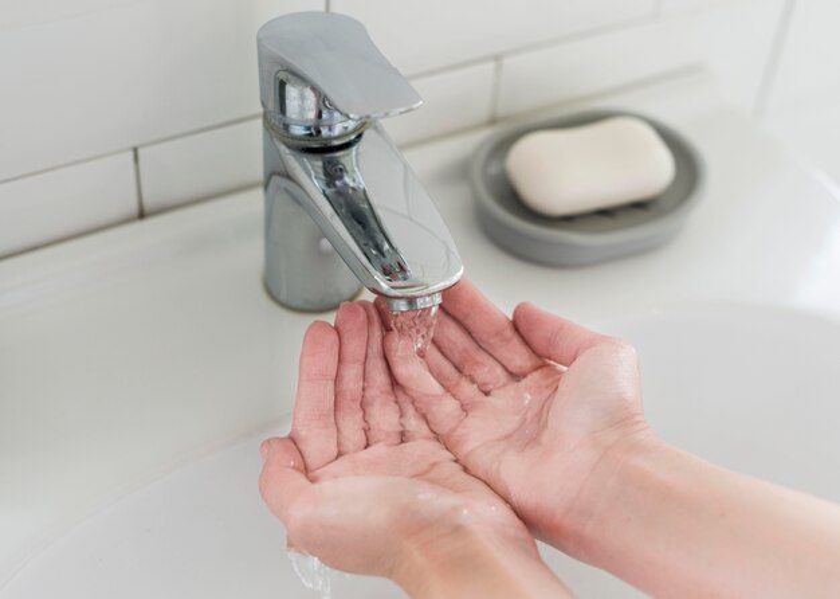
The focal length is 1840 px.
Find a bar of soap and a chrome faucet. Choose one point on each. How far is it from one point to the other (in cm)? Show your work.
Bar of soap: pixel (589, 167), depth ≈ 101.3 cm
Chrome faucet: pixel (342, 173), depth ≈ 89.5 cm
Gap across the image ≈ 13.2 cm
Depth gap = 101.3 - 89.5 = 11.8 cm
Distance = √(gap across the image² + depth gap²) = √(13.2² + 11.8²) = 17.7 cm
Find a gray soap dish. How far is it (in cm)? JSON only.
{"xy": [585, 226], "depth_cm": 102.0}
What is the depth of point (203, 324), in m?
0.973
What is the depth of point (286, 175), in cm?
90.9
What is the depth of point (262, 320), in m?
0.979
